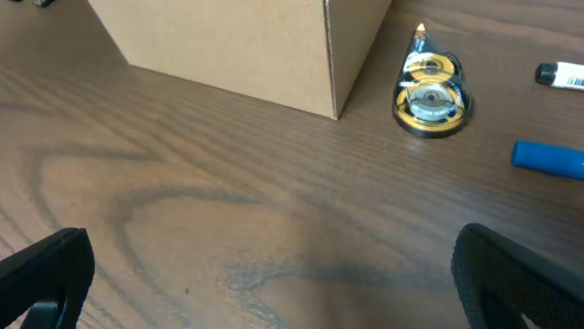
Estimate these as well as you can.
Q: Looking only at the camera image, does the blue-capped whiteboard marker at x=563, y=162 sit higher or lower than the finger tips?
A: higher
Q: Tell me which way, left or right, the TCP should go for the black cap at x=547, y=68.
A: right
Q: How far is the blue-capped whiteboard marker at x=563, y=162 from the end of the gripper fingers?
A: 7.5in
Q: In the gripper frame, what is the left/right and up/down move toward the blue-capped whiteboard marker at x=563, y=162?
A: right by 6.1in, then down by 1.4in
